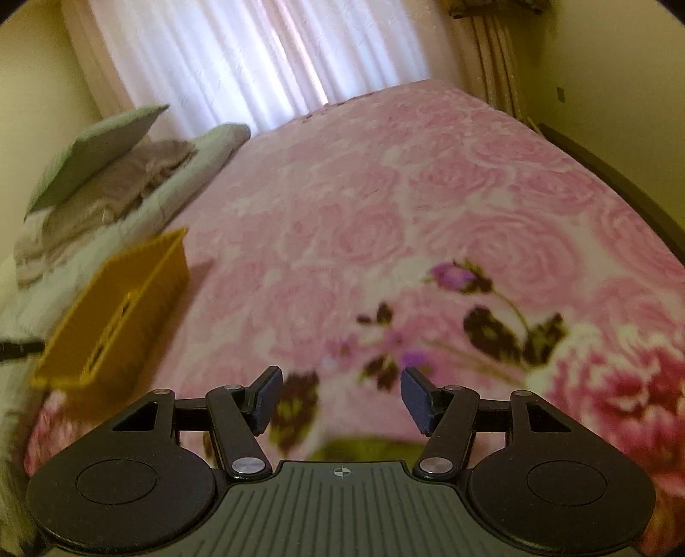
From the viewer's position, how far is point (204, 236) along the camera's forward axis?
0.532 metres

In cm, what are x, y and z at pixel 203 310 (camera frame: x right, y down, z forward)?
(-15.7, 1.7, 34.0)

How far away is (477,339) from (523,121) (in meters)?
2.030

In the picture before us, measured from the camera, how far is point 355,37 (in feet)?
4.421

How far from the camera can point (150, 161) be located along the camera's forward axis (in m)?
0.746

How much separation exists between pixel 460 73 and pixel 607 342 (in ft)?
6.292

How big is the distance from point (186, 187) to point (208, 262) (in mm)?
501

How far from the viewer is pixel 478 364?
0.576 feet

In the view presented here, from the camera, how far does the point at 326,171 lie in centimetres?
55.8

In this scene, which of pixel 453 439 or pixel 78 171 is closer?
pixel 453 439

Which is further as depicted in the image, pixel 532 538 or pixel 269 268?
pixel 269 268

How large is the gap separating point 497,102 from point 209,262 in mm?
1904

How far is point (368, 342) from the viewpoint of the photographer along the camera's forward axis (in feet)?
0.731

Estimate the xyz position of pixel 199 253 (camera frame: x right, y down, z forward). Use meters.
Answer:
(-0.227, -0.069, 0.475)

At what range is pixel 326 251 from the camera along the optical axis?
0.335 metres

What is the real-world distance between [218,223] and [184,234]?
0.597ft

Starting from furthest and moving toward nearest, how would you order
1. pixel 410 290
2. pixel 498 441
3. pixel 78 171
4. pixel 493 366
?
pixel 78 171
pixel 410 290
pixel 493 366
pixel 498 441

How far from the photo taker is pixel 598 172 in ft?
3.893

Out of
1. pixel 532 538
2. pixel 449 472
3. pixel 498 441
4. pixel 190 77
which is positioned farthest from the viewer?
pixel 190 77

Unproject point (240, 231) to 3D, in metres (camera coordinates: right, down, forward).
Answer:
(-0.157, -0.101, 0.474)

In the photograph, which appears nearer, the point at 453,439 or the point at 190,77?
the point at 453,439

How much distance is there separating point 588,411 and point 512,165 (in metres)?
0.310

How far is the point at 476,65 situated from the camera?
1.382 m
